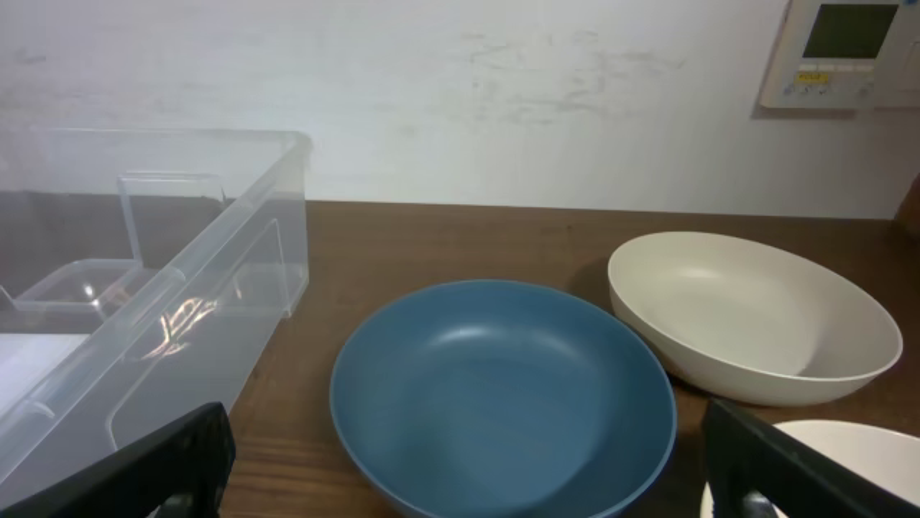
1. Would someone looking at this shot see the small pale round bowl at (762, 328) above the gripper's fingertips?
yes
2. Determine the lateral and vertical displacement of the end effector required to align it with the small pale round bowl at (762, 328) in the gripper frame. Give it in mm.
264 millimetres right, then 152 millimetres down
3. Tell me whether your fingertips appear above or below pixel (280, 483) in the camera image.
above
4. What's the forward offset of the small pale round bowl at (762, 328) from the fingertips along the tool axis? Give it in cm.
27.0 centimetres
